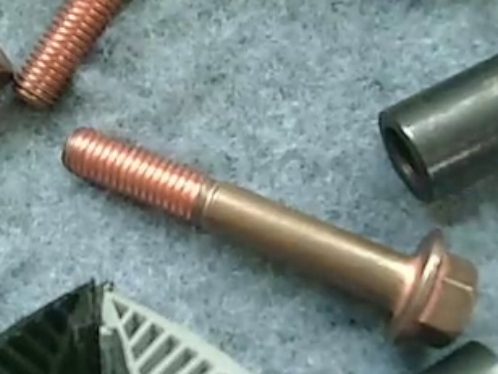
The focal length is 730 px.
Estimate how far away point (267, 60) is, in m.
0.141
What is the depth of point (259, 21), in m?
0.142
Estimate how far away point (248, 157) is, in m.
0.140
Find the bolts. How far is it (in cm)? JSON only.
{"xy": [272, 232], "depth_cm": 12.8}
